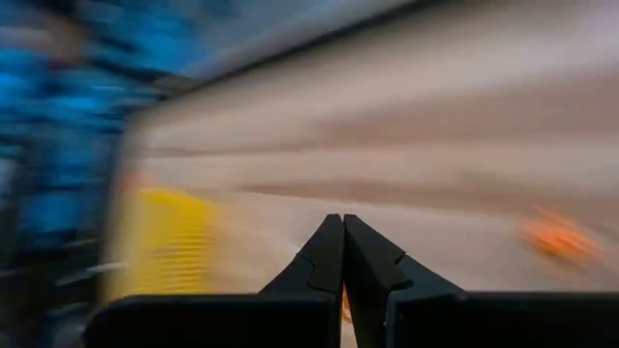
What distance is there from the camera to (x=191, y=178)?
16.62 inches

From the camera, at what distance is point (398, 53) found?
229 mm

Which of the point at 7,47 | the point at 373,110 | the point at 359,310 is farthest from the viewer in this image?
the point at 7,47

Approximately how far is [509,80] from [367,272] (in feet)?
0.53

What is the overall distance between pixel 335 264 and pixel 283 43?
29.3 cm

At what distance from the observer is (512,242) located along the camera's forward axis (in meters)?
0.16

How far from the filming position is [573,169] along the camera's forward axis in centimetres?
14.8

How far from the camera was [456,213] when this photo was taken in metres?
0.18

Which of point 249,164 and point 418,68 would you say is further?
point 249,164

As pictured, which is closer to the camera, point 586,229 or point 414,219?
point 586,229

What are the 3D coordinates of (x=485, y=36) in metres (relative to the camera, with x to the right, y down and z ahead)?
(0.103, -0.083, 0.188)

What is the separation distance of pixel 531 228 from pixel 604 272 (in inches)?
1.22

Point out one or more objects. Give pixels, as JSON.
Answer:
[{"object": "orange trinket", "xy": [345, 304]}]

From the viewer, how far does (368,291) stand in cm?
7.1

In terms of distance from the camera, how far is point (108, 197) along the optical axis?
0.61 meters

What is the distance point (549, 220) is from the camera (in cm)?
15.1

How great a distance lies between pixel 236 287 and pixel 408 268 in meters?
0.28

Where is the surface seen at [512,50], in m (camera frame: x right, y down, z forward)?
(0.112, -0.070, 0.176)
